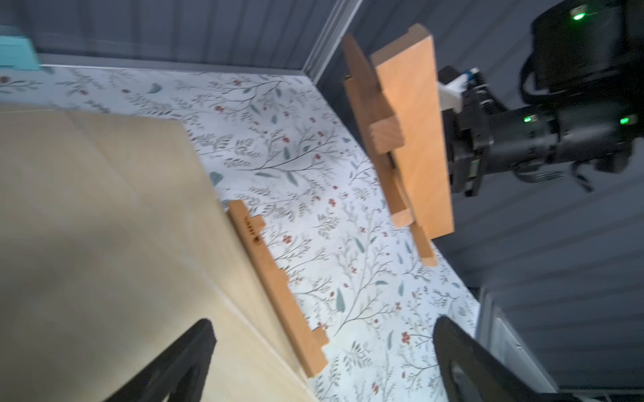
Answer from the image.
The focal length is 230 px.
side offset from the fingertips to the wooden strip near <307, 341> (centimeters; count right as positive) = -1.4
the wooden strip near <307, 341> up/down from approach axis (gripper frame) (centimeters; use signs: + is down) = 12.4
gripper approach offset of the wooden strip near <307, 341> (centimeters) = 7.6
